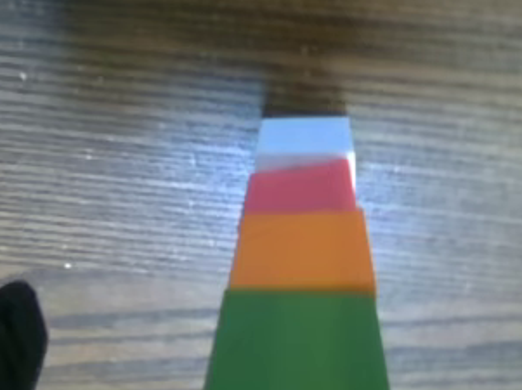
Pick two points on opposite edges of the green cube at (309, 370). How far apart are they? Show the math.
Actual span: about 2.5 cm
Endpoints: (208, 370), (385, 370)
Span in the image = 385 - 208 = 177 px
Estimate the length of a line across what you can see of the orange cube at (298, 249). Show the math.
Actual span: about 2.4 cm
Endpoints: (238, 247), (368, 252)
Span in the image = sqrt((368 - 238)^2 + (252 - 247)^2) = 130 px
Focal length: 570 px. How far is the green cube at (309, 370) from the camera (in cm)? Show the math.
Distance from the camera = focal length * actual span / span in the image = 570 * 2.5 / 177 = 8.1 cm
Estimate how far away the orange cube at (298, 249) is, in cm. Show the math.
Distance from the camera = focal length * actual span / span in the image = 570 * 2.4 / 130 = 10.5 cm
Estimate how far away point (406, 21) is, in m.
0.157
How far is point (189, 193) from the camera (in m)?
0.178
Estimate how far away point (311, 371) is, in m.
0.080
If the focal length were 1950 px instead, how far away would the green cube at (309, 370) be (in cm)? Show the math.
Distance from the camera = focal length * actual span / span in the image = 1950 * 2.5 / 177 = 27.5 cm
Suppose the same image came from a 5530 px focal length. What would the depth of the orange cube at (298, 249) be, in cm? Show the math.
Distance from the camera = focal length * actual span / span in the image = 5530 * 2.4 / 130 = 102.1 cm
